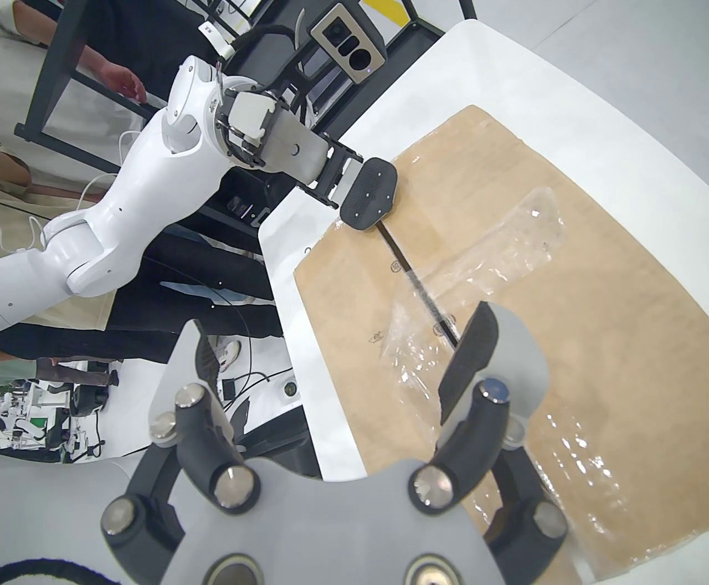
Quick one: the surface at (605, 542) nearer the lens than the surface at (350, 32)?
Yep
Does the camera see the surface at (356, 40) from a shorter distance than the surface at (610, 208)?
Yep
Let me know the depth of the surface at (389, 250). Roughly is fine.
Roughly 10 inches from the viewpoint.
